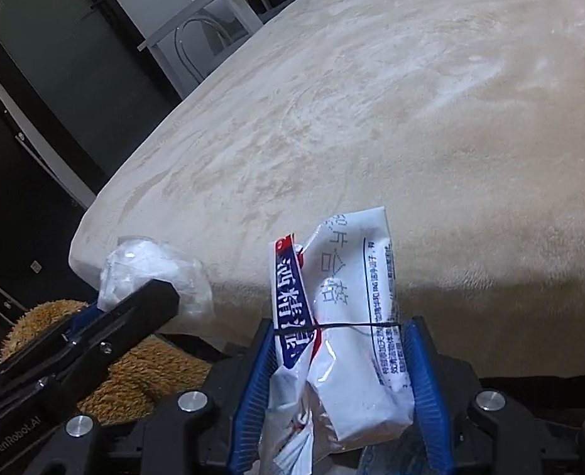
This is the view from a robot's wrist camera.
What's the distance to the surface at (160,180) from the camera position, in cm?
50.2 cm

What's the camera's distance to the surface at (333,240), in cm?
11.5 cm

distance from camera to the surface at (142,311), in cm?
15.0 cm

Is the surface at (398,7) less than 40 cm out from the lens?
no

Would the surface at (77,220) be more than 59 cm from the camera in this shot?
yes

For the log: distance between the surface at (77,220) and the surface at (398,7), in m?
1.203 m

